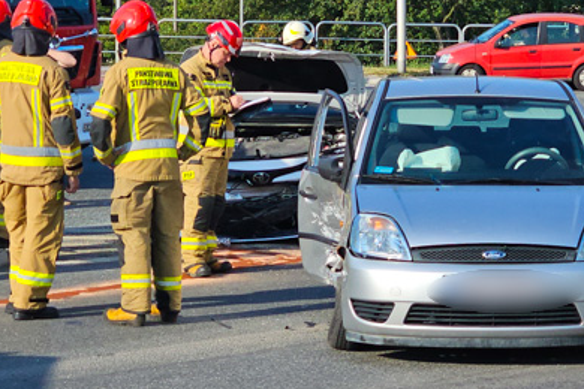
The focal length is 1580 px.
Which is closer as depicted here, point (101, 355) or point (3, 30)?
point (101, 355)

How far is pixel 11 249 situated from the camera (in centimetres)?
985

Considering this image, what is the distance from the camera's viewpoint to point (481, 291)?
8026 mm

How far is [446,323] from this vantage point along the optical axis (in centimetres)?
814

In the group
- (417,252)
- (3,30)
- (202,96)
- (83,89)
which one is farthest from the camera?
(83,89)

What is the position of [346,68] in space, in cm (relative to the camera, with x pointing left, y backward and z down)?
(-49, -1418, -114)

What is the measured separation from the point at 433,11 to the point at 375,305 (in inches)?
1694

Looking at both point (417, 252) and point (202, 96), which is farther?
point (202, 96)

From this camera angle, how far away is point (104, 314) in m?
10.1

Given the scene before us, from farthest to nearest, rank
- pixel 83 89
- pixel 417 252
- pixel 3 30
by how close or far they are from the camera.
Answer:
pixel 83 89 > pixel 3 30 > pixel 417 252

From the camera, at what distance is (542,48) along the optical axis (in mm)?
37271

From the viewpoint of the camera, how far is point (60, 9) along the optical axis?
1810cm

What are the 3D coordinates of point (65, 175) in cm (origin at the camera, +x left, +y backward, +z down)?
(141, -985, -12)

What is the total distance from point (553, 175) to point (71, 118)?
290cm

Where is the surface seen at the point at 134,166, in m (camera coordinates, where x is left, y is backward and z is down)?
(0.94, -9.39, -0.17)

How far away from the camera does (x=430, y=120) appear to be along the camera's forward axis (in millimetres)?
9261

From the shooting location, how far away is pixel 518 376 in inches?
318

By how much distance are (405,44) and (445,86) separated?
91.0 feet

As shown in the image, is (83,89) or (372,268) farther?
(83,89)

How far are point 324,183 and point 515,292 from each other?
6.46 ft

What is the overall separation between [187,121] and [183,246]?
7.74 feet

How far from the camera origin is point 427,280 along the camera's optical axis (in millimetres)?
8059

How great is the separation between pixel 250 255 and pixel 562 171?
4315 mm
